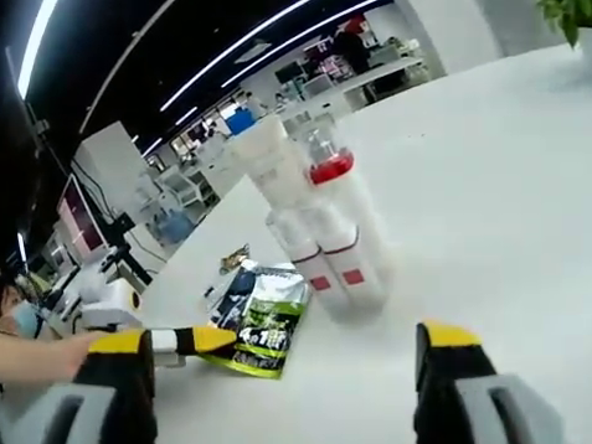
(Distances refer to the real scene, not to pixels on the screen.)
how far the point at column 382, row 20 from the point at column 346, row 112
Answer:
4.012 metres
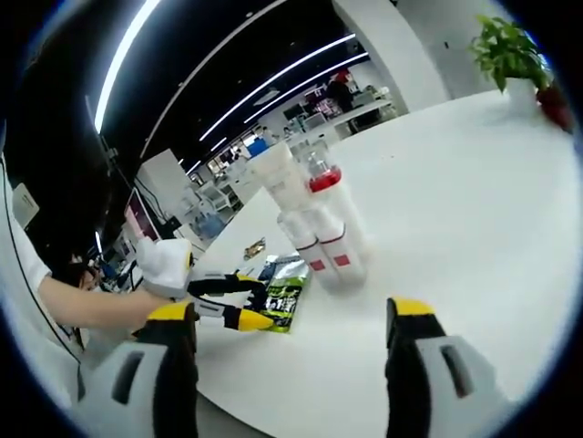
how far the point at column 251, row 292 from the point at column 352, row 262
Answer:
0.200 metres
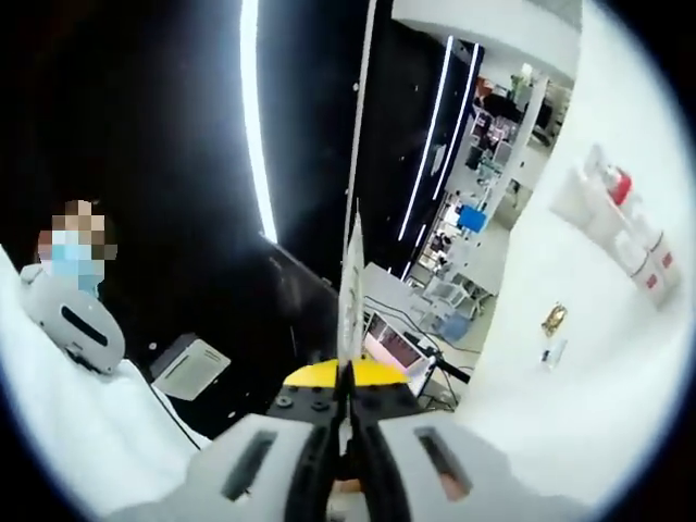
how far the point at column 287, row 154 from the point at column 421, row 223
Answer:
4.537 metres
